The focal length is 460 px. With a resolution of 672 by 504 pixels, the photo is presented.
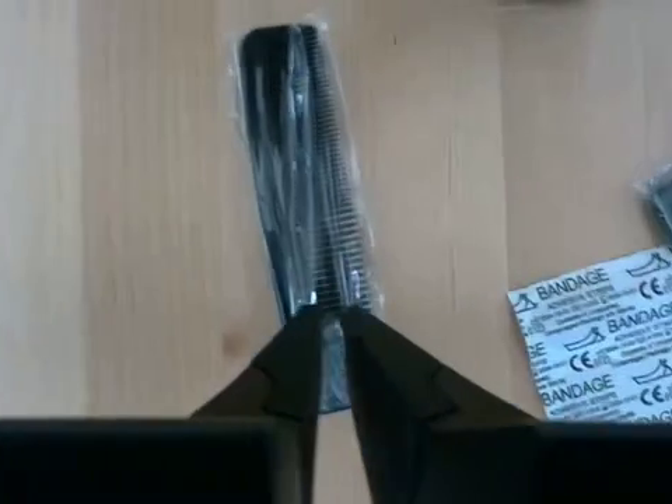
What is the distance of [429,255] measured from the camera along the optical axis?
0.151 m

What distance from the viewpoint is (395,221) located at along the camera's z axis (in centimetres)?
15.1

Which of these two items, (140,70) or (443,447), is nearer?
(443,447)

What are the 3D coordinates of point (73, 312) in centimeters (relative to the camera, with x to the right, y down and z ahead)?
(-8.8, 2.0, 14.4)

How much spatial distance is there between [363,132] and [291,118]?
24 millimetres

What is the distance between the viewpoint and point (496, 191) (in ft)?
0.501

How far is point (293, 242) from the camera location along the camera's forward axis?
0.479ft

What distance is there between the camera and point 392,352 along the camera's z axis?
82mm

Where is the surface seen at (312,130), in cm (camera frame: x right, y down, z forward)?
(-0.8, -3.9, 14.7)

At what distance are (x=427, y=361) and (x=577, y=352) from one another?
98mm

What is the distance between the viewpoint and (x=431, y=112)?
0.152m

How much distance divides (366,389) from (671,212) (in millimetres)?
127

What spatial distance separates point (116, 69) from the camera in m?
0.145

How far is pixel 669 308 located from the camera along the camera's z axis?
0.509ft

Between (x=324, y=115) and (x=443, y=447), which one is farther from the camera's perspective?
(x=324, y=115)

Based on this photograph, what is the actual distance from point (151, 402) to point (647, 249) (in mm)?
169

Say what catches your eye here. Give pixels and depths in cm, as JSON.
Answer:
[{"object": "wrapped black comb", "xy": [308, 296], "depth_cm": 14.5}, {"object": "bandage packet", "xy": [625, 329], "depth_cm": 15.4}]

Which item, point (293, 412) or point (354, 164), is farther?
point (354, 164)
